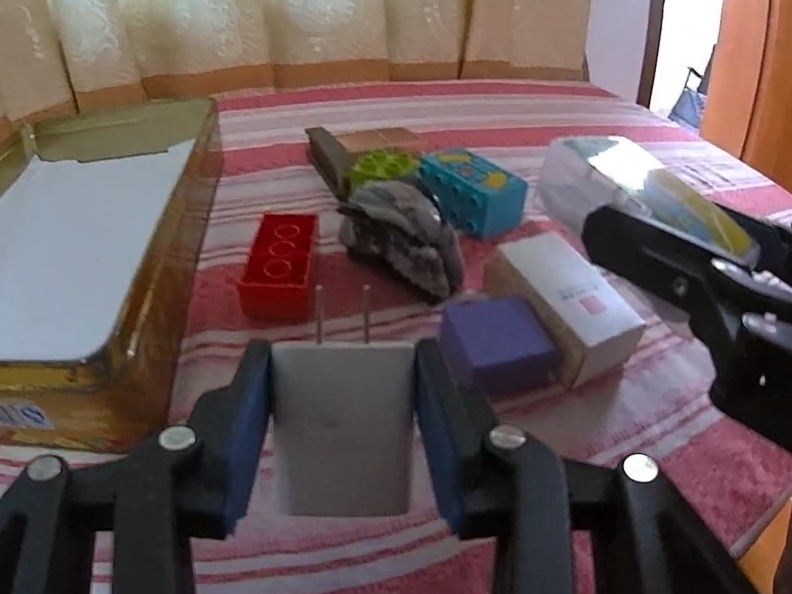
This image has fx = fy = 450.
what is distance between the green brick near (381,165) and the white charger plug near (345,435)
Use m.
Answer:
About 0.184 m.
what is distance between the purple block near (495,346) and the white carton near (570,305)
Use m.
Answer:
About 0.040 m.
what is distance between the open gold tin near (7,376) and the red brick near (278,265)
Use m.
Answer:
About 0.131 m.
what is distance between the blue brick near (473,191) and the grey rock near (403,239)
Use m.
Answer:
About 0.075 m.
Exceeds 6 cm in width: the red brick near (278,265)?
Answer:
No
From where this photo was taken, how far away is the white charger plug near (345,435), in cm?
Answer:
It's 10.7 cm away.
